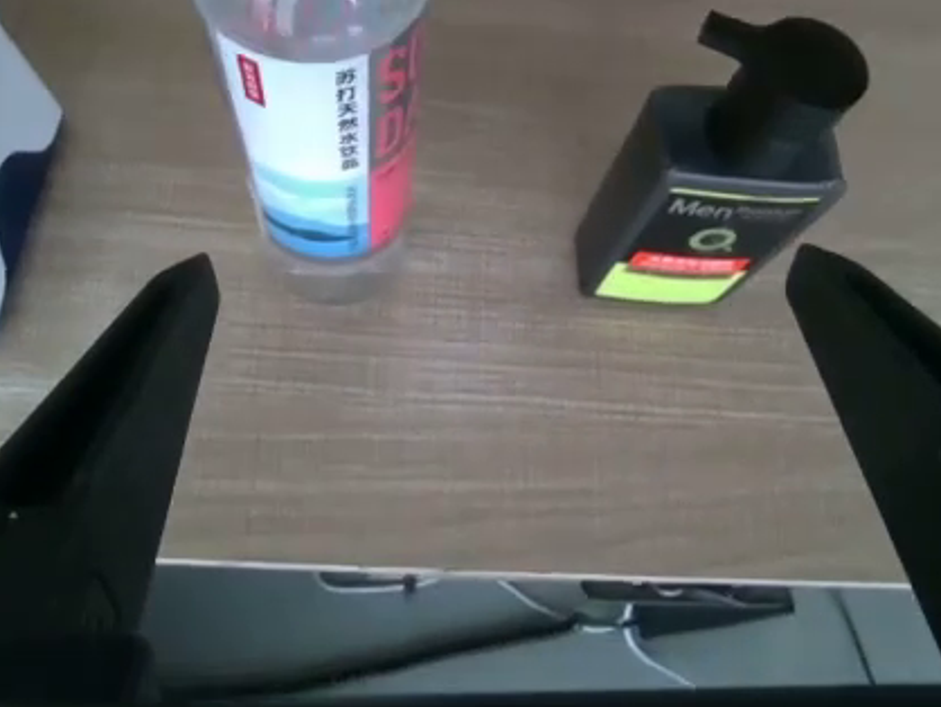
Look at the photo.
**Question:** What does the pump bottle measure across?
**Answer:** Approximately 69 mm

**Question:** What is the depth value of the pump bottle?
**Answer:** Approximately 227 mm

